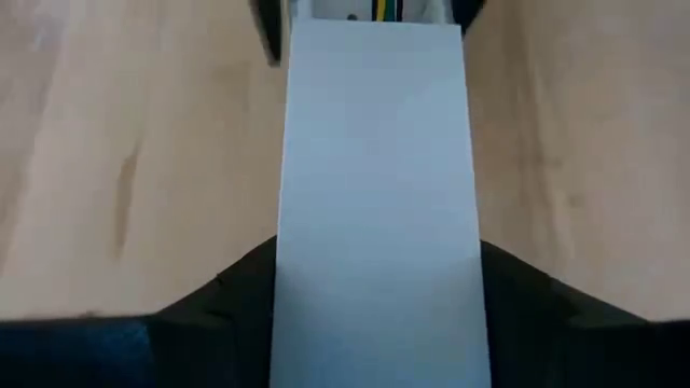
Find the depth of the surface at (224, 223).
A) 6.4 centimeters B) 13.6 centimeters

B

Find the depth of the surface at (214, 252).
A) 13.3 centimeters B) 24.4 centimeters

A

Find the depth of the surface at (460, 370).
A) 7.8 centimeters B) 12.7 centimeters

A

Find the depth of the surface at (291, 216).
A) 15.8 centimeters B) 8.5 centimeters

B

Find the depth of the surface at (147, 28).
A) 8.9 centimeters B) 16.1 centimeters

B

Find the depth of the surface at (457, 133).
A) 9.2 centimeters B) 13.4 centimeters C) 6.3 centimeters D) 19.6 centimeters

A

